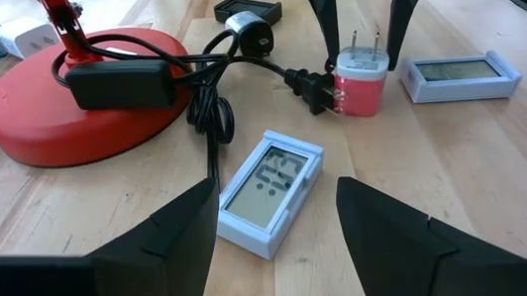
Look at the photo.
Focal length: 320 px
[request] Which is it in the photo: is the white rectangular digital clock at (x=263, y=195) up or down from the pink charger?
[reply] down
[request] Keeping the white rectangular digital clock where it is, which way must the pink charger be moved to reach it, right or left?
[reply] left
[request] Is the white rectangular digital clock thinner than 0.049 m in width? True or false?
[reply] true
